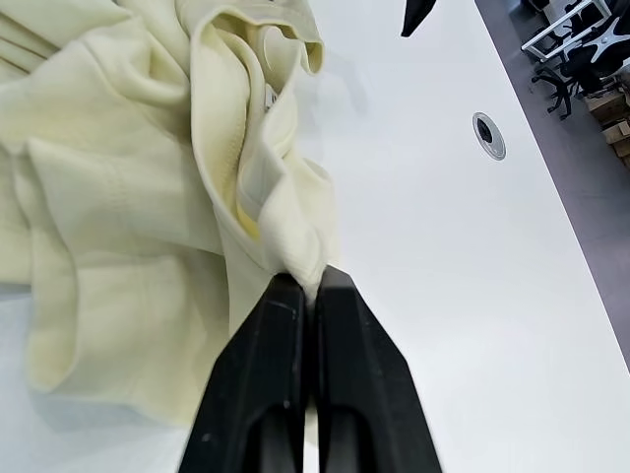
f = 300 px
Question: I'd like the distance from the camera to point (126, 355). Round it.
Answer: The distance between the lens and point (126, 355) is 4 in.

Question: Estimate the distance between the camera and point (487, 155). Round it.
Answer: From the lens, point (487, 155) is about 13 in away.

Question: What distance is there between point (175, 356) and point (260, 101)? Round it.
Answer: The 3D distance between point (175, 356) and point (260, 101) comes to 4 in.

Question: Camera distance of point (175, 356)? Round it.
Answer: The camera depth at point (175, 356) is 4 in.

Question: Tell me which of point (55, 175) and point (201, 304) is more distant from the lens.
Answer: Comparing how far point (55, 175) and point (201, 304) are from the camera, the farther is point (201, 304).

